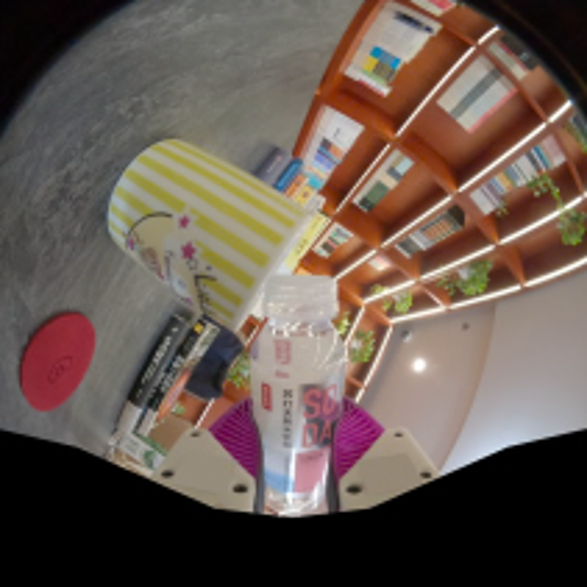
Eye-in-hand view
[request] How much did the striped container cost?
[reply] The photo can't show that.
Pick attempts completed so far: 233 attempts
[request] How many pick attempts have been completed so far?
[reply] 233 attempts
[request] From where the camera sits, does the cup at column 210, row 237 lie nearer than pixel column 376, row 296?
[reply] Yes.
[request] What's the depth of pixel column 368, row 287 in this frame?
[reply] 272.4 centimetres.
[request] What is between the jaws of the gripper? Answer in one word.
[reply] Bottle
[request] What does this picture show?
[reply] A gripper holds a clear, labelled bottle near a yellow-and-white striped container and a red disc, with bookshelves in the background.
